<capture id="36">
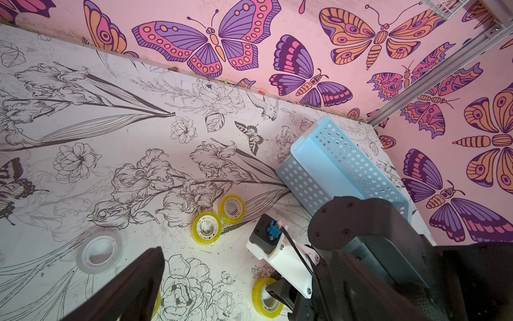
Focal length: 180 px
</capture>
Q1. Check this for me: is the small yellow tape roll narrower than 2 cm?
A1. no

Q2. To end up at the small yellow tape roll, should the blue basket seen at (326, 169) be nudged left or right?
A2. left

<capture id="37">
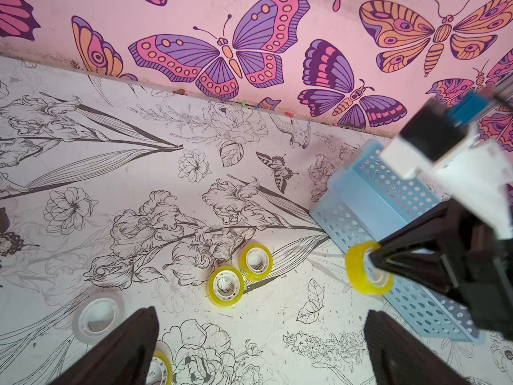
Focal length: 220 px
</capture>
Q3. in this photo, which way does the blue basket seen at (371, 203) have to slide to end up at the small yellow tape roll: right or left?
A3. left

